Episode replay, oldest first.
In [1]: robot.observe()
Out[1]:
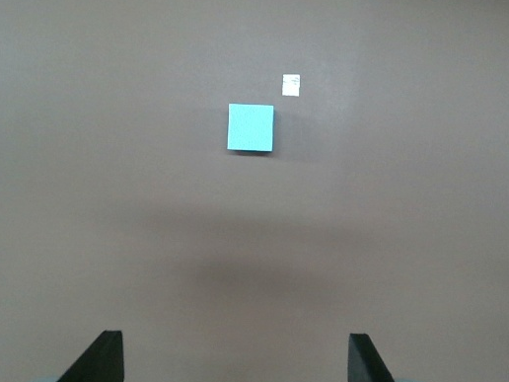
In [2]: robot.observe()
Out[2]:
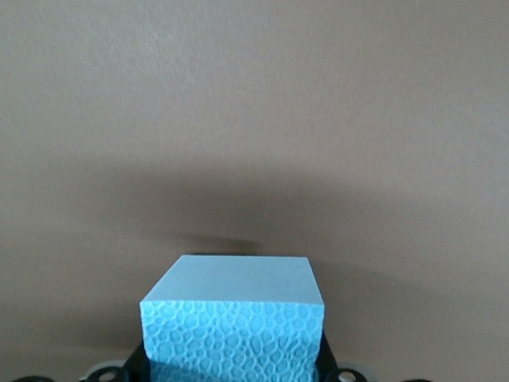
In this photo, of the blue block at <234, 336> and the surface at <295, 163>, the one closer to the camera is the blue block at <234, 336>.
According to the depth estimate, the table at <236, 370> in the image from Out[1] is 623 mm from the camera.
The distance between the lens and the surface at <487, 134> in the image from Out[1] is 555 mm.
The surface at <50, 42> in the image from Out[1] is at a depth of 570 mm.
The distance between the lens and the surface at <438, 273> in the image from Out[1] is 585 mm.
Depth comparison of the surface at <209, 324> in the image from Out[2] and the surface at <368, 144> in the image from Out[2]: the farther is the surface at <368, 144> in the image from Out[2].
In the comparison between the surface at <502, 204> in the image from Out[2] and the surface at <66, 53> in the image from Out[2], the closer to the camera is the surface at <66, 53> in the image from Out[2].
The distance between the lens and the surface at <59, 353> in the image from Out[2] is 207 mm.
